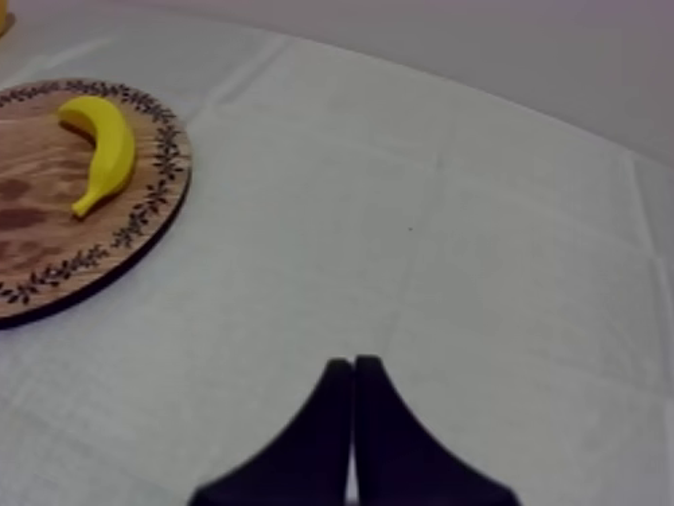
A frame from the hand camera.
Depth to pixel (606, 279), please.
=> ~15.7in
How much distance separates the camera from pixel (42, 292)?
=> ~11.3in
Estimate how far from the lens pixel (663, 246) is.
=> ~17.6in
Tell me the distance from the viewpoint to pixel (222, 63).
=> ~21.1in
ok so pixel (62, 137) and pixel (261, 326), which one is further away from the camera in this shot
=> Pixel (62, 137)
